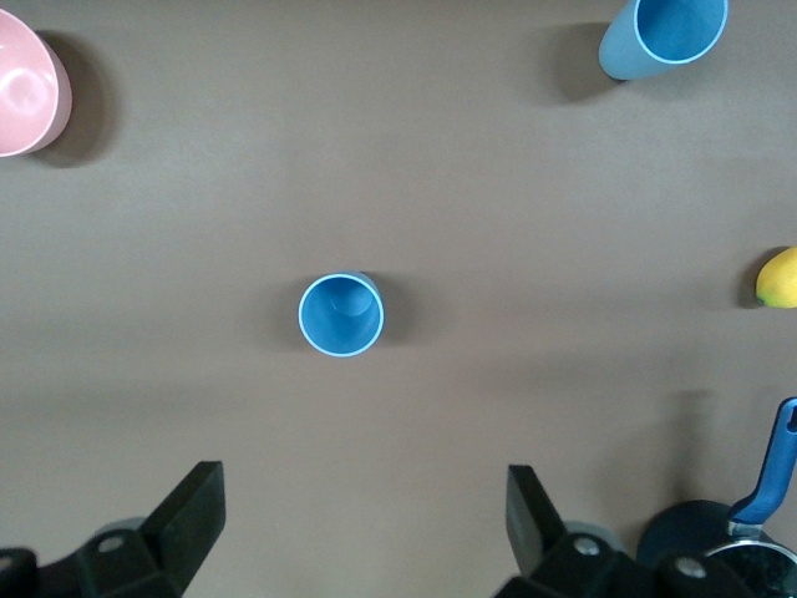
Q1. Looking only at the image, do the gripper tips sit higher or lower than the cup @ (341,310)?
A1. lower

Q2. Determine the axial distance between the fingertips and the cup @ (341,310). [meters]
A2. 0.388 meters

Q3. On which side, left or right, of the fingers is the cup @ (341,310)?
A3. left

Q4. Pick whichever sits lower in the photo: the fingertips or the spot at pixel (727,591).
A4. the spot at pixel (727,591)

